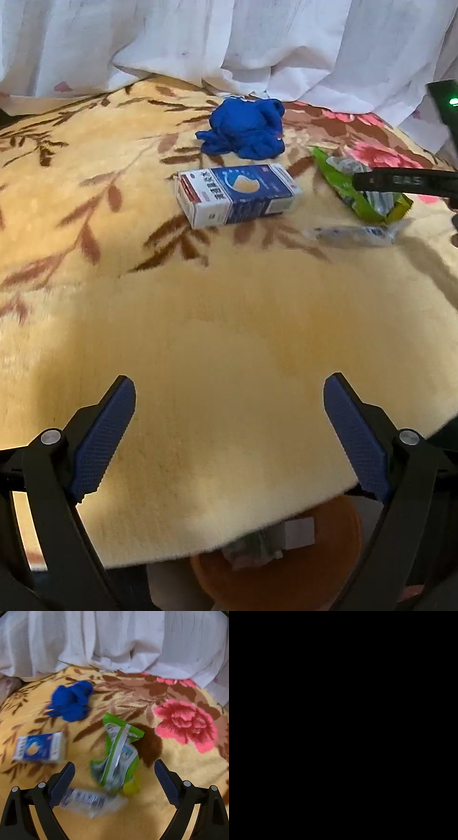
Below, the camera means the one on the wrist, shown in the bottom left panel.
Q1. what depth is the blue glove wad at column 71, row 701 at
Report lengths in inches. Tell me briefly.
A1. It's 7.9 inches away.

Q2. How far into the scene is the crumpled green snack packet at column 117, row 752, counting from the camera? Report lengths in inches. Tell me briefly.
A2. Estimated at 5.2 inches.

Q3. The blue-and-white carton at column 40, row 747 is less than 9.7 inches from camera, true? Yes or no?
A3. Yes.

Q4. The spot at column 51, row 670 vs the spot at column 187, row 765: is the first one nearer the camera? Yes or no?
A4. No.

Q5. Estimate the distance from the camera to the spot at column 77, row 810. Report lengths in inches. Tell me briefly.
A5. It's roughly 3.9 inches from the lens.

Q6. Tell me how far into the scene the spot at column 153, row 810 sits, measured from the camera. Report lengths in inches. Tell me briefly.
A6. I'd say 4.1 inches.

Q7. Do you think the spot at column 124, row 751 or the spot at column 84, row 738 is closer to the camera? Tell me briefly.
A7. Looks like the spot at column 124, row 751.

